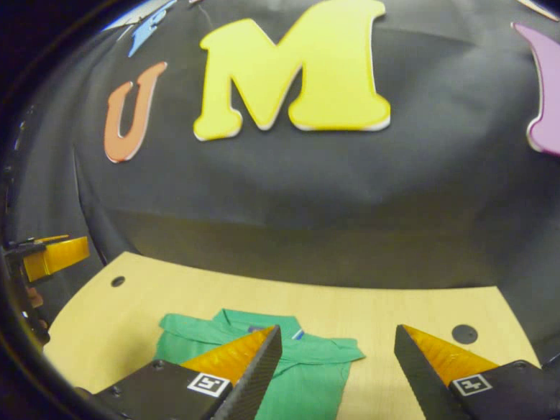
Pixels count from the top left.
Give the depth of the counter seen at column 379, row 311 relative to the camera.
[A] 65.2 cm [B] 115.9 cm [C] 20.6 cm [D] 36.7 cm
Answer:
D
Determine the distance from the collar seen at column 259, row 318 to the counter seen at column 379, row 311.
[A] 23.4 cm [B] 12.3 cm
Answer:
A
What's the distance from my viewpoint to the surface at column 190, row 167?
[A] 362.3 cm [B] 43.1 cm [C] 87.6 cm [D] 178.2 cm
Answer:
B
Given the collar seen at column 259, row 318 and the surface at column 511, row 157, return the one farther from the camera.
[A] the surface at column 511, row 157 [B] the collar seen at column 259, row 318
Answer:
B
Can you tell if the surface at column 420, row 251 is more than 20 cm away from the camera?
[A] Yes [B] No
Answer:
A
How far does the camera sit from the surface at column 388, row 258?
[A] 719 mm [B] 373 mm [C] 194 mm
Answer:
B
